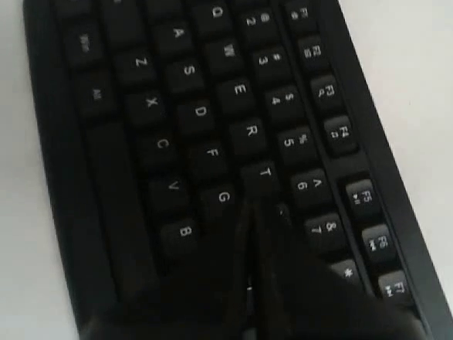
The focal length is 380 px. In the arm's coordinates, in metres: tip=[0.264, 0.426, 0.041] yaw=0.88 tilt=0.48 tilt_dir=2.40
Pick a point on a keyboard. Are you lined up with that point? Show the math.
Keyboard: pixel (194, 90)
Spot straight below the gripper: (246, 233)
Gap right in the image ≈ -0.022 m
Gap up in the image ≈ 0.058 m
Image right, in the arm's axes = (cos(yaw), sin(yaw)) = (cos(0.88), sin(0.88)) = (0.637, 0.771)
Image up, in the arm's axes = (-sin(yaw), cos(yaw)) = (-0.771, 0.637)
Move = gap right * image right + gap up * image up = -0.022 * (0.637, 0.771) + 0.058 * (-0.771, 0.637) = (-0.059, 0.020) m
Goal = tip + move = (0.264, 0.426) + (-0.059, 0.020) = (0.205, 0.446) m
Length of the move = sqrt((-0.059)^2 + 0.020^2) = 0.062 m
Lined up (within 0.02 m)? 0.062 >= 0.02, so no
